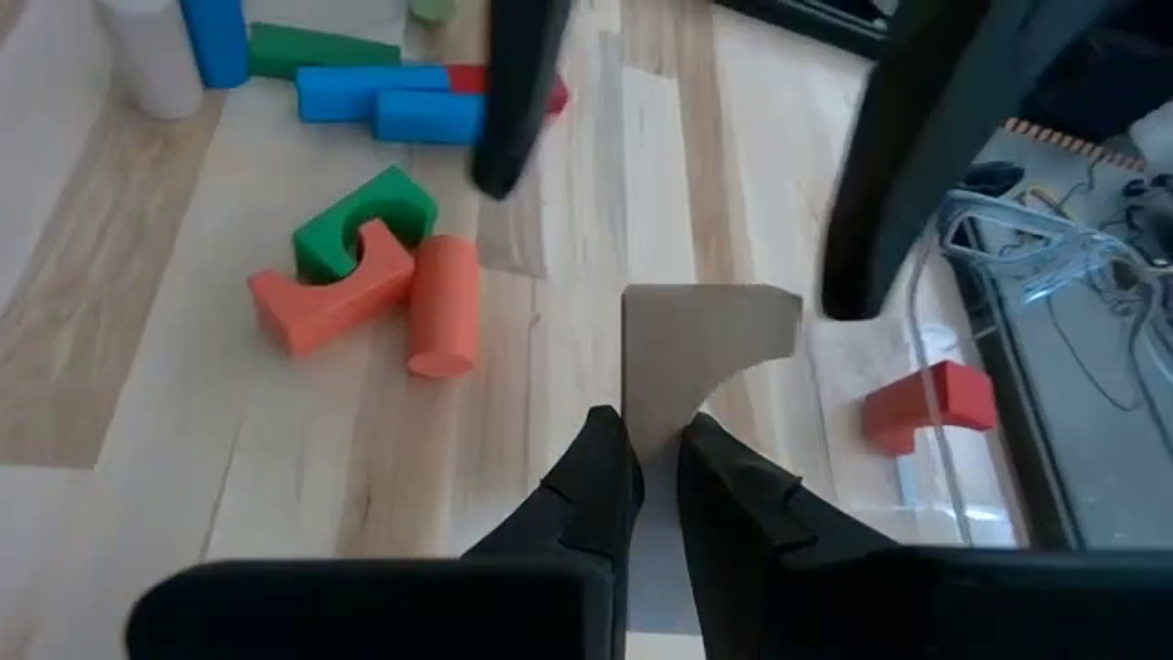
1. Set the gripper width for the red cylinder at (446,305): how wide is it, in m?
0.031 m
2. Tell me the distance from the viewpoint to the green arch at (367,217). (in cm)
27.2 cm
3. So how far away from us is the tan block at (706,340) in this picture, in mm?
105 mm
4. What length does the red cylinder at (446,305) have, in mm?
66 mm
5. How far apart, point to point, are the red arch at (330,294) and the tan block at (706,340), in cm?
19.3 cm
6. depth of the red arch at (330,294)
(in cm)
24.6 cm
